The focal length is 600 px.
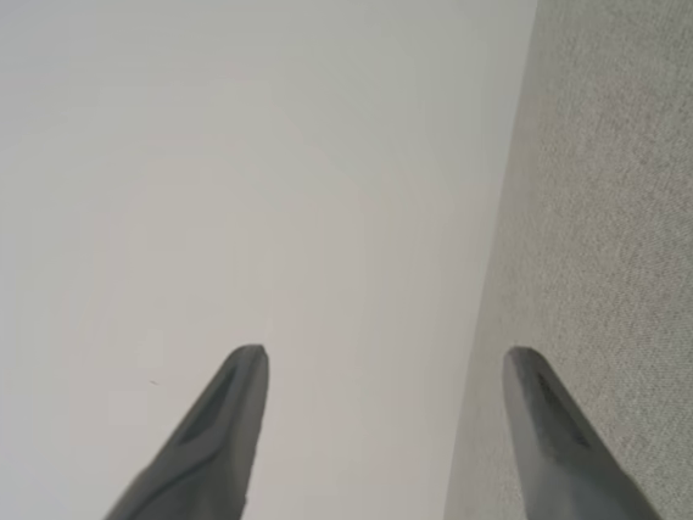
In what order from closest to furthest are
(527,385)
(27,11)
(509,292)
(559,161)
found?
(527,385) < (559,161) < (509,292) < (27,11)

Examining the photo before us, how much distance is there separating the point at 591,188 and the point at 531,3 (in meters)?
0.34

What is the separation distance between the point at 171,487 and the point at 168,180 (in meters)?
0.53

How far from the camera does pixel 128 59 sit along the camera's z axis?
0.52 m

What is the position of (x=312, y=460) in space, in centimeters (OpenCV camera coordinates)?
(-4.3, 26.0, 78.2)

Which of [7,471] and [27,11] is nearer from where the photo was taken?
[27,11]

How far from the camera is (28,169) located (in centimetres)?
56.4

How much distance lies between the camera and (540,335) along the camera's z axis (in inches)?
10.78

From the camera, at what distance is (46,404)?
2.325 feet

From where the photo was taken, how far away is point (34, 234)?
599mm

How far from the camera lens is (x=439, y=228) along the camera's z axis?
614 millimetres

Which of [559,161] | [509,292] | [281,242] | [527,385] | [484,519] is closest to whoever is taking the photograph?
[527,385]

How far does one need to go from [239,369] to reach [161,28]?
474 millimetres

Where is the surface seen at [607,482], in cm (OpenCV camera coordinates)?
(3.3, 2.8, 7.3)

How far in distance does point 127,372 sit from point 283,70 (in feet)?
1.27

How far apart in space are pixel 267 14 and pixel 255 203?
17.6 cm

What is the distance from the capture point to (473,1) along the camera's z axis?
19.59 inches

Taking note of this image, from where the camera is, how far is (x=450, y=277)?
2.121ft

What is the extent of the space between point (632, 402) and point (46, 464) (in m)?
0.76

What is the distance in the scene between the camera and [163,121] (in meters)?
0.55

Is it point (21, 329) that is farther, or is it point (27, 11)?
point (21, 329)

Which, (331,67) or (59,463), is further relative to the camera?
(59,463)

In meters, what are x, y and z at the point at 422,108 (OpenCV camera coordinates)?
(0.070, -0.138, 0.546)
